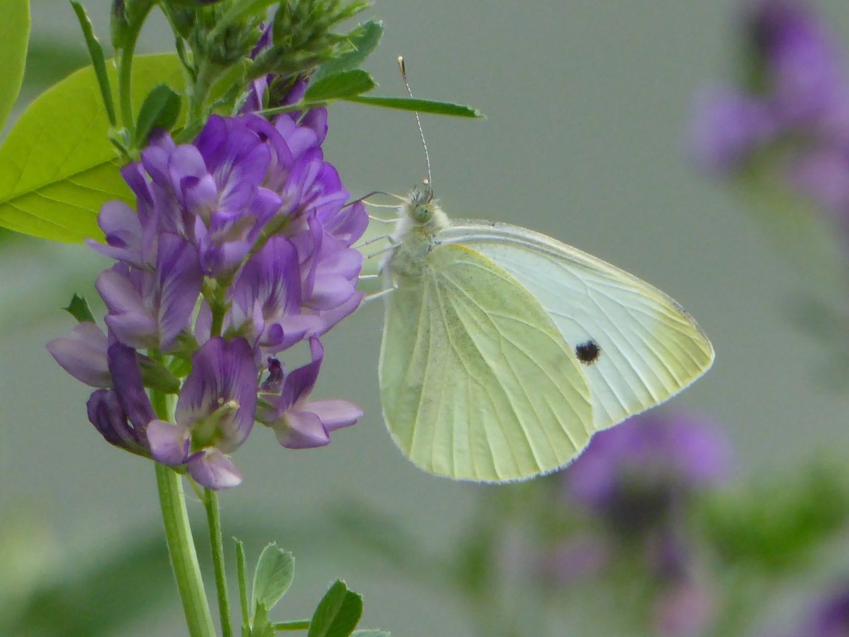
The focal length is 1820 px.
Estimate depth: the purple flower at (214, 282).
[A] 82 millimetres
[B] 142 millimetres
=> B
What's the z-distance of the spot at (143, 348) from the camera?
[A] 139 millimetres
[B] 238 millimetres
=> A
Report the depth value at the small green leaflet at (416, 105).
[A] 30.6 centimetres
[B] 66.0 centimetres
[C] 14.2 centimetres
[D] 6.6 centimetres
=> C
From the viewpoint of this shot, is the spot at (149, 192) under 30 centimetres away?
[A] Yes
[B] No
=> A
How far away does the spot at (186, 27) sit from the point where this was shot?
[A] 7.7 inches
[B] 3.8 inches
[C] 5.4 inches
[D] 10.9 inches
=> C
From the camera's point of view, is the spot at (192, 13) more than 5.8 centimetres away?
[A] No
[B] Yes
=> B
